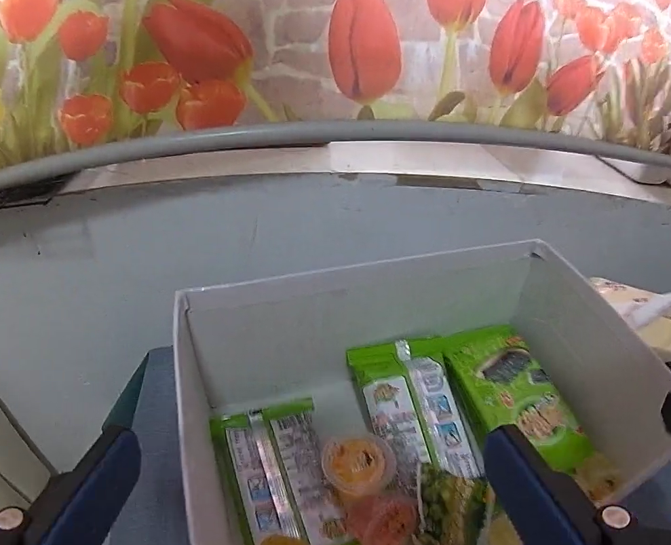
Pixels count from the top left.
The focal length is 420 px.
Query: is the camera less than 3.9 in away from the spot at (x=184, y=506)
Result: no
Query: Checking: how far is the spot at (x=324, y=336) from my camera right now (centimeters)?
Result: 29.6 cm
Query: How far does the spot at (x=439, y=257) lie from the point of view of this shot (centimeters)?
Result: 29.2 cm
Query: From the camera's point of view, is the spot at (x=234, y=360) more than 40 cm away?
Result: no
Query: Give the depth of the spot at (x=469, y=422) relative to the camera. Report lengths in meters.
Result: 0.283 m
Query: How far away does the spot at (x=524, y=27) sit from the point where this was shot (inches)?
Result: 11.8 in
